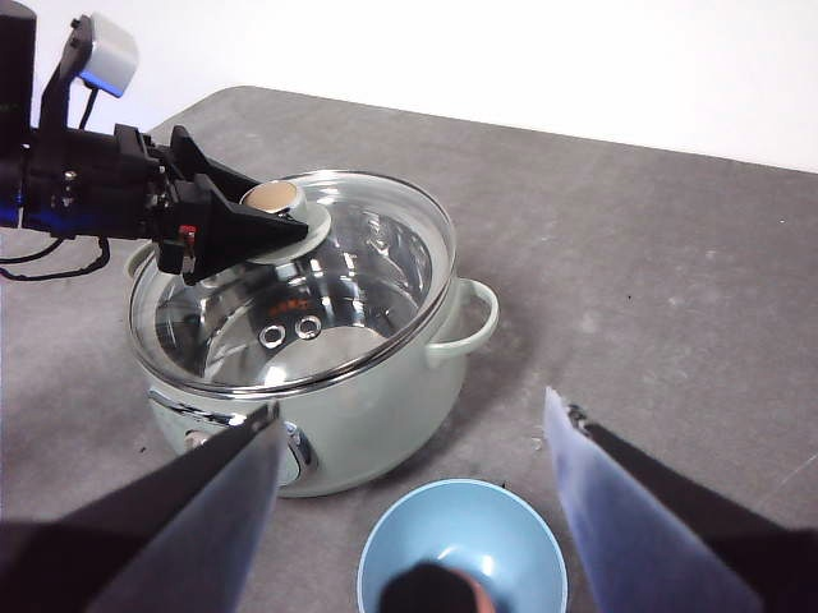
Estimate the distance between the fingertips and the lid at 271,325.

Approximately 0.41 metres

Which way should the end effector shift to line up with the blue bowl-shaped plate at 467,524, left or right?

Right

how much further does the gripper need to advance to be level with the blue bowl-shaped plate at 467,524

Approximately 0.19 metres

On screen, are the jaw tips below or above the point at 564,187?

Below

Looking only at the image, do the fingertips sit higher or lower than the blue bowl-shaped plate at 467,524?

Higher

